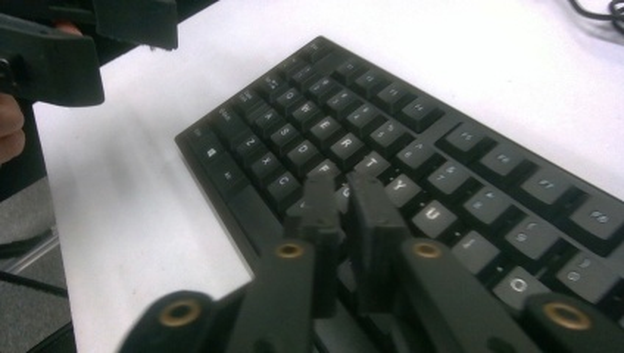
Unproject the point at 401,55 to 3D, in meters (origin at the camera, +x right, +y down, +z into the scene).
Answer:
(0.062, -0.084, 0.218)

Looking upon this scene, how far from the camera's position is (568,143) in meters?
0.152

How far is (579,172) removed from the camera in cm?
14.3

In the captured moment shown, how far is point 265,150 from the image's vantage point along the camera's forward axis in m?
0.181

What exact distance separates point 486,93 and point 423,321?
167mm

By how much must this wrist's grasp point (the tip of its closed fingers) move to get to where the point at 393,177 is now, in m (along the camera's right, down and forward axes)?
(0.030, -0.008, 0.039)

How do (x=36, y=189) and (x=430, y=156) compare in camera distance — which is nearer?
(x=430, y=156)

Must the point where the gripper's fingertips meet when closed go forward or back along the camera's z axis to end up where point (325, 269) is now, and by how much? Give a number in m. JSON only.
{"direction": "back", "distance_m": 0.040}

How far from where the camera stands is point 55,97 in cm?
11.5

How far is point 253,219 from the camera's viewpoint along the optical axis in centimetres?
15.8

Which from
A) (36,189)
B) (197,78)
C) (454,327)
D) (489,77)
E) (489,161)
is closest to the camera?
(454,327)

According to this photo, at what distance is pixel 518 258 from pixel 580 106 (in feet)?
0.332

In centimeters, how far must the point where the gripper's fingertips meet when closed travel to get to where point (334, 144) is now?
6.1

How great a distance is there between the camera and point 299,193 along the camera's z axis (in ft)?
0.530

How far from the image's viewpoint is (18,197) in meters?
1.265

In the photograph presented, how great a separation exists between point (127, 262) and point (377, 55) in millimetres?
208

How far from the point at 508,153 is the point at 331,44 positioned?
0.446 feet

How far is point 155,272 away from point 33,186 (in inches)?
59.91

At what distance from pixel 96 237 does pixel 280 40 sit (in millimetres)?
199

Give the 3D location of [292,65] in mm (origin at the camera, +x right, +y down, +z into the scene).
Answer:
(-13, -76, 216)

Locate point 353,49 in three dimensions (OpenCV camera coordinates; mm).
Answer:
(32, -94, 235)

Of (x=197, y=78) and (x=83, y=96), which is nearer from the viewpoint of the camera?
(x=83, y=96)

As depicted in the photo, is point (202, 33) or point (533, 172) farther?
point (202, 33)

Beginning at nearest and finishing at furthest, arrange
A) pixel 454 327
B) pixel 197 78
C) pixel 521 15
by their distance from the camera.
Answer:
pixel 454 327 → pixel 521 15 → pixel 197 78

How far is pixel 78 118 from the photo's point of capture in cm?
27.9

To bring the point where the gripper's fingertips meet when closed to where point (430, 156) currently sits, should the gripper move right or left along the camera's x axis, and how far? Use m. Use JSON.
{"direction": "right", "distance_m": 0.047}

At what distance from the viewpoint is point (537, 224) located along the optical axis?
0.120 m
